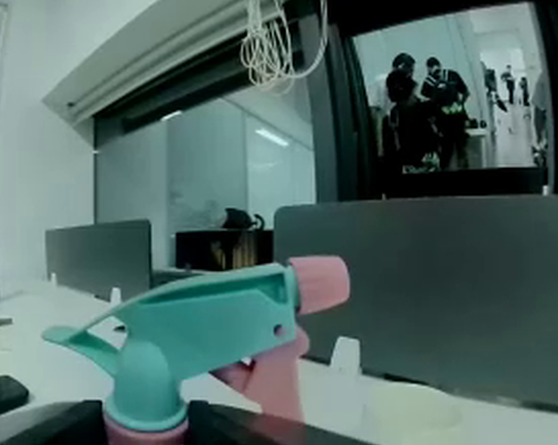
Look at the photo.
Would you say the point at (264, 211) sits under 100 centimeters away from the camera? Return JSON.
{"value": false}
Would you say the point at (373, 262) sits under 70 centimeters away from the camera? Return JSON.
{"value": true}
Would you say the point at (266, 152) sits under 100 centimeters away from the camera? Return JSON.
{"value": false}
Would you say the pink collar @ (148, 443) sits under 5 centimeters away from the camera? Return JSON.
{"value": false}
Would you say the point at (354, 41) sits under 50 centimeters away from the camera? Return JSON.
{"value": false}
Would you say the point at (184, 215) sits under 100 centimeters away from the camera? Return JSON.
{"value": false}
